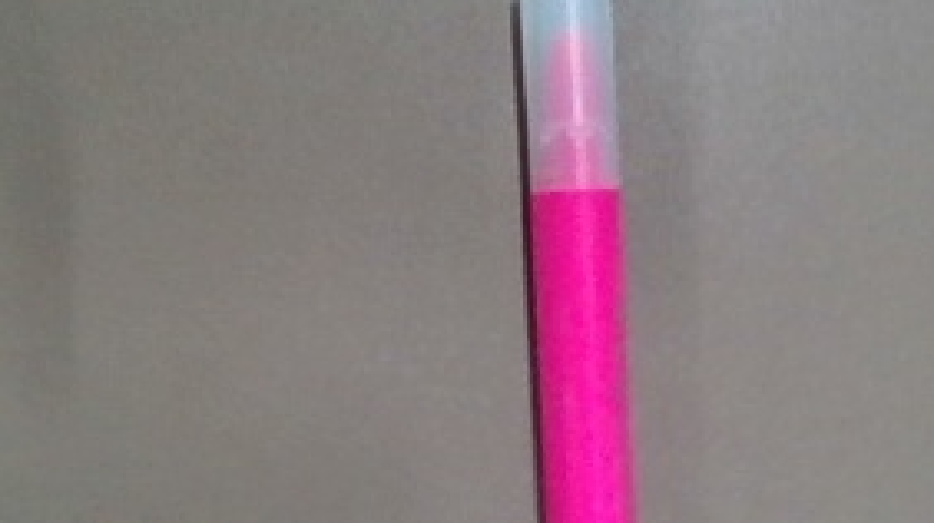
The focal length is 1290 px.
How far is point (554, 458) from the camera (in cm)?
21.5
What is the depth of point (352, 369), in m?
0.219
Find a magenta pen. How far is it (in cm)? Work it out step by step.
Position in the image: (564, 14)
Endpoints: (537, 373), (623, 368)
Size in the image = √((623 - 537)² + (373 - 368)²) = 86 px
Actual size ≈ 1.4 cm
Depth = focal length · actual size / size in the image = 1290 · 1.4 / 86 = 21.0 cm
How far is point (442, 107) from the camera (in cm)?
21.8
